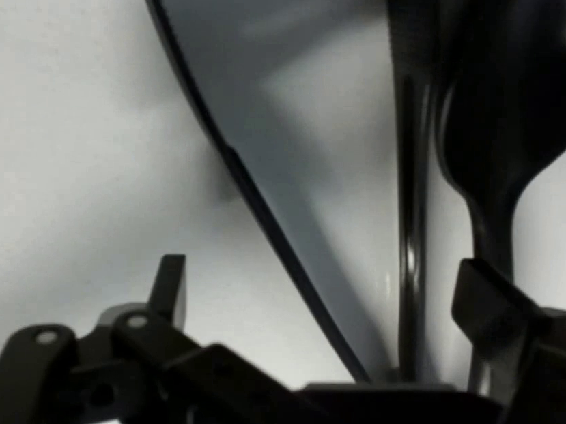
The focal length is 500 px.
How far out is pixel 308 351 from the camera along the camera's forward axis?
21.4cm

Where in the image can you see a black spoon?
(529,91)

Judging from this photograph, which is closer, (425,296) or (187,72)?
(187,72)

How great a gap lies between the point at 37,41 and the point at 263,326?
132mm

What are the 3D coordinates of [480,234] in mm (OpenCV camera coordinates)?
(70, 8, 189)

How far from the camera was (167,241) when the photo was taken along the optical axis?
0.178m

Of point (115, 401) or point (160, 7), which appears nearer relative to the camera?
point (115, 401)

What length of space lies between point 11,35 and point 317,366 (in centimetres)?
17.1

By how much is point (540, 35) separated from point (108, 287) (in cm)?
16.0

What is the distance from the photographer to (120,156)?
16.2 cm

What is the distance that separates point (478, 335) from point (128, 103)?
12.8cm

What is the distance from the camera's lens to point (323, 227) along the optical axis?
7.58 inches

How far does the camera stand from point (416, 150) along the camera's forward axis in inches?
7.25

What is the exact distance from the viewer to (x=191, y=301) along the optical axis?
7.52 inches

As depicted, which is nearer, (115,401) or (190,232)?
(115,401)

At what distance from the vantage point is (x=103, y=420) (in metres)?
0.111

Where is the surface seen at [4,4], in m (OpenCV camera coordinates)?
(-0.079, -0.059, 0.136)

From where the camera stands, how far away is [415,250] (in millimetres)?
202
